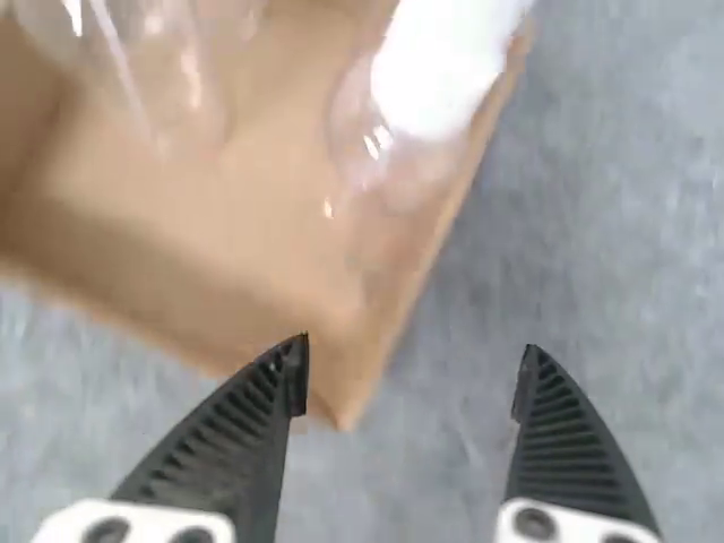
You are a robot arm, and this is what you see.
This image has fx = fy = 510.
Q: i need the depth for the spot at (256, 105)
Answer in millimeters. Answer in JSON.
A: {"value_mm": 216}
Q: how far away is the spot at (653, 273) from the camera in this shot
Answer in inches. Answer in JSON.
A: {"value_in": 9.4}
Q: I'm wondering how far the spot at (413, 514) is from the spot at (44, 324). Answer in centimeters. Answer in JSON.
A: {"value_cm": 16.5}
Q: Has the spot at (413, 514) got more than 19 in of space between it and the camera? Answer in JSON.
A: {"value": false}
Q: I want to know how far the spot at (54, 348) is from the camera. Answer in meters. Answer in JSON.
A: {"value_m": 0.198}
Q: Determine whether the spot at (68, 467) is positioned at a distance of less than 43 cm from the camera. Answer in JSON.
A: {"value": true}
